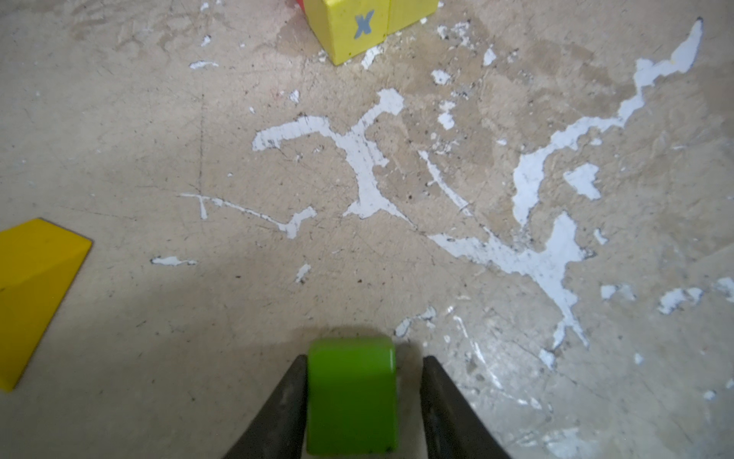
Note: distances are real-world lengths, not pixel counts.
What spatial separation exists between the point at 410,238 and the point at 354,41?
0.087m

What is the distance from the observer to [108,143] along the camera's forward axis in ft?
0.384

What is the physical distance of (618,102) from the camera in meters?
0.121

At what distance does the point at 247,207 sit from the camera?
0.365 ft

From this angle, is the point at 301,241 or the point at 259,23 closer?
the point at 301,241

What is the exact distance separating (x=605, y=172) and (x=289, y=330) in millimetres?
151

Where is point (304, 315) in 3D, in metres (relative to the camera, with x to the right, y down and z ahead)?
(-0.024, 0.033, 0.103)

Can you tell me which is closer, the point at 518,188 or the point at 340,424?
the point at 340,424

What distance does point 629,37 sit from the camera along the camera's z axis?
0.128m

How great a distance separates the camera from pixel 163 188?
113 mm

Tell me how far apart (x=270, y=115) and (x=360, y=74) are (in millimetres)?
47

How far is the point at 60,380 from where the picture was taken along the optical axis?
3.87 inches

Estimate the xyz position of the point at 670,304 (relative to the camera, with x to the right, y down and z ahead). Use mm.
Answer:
(124, 30, 104)

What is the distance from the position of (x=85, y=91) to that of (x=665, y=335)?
273mm

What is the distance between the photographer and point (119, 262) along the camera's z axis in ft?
0.350

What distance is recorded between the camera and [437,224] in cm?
11.0

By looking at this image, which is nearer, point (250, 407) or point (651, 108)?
point (250, 407)
